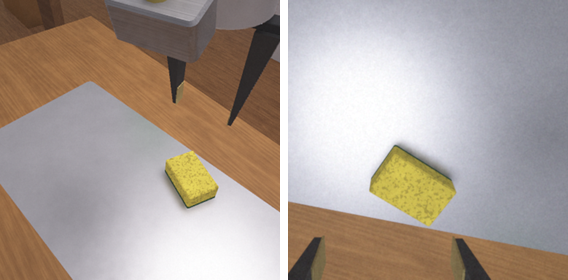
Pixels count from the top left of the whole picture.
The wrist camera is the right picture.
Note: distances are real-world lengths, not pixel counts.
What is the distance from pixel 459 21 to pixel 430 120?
121 mm

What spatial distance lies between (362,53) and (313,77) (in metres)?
0.07

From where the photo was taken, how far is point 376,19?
36.3cm

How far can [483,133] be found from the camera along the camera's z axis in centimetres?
42.1

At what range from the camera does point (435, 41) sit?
378 millimetres

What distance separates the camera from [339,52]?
37.0cm

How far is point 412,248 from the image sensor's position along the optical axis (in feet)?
1.53

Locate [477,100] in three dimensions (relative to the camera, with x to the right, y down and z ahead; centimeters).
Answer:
(6.1, -4.9, 40.6)

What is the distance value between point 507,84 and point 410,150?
5.76 inches

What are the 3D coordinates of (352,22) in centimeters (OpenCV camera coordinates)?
(-8.7, -13.7, 36.1)

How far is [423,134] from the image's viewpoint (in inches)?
16.25

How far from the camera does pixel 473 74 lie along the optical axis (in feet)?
1.30

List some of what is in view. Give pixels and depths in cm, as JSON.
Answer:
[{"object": "sponge", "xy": [411, 186], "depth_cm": 39.3}]

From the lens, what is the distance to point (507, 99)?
410 mm
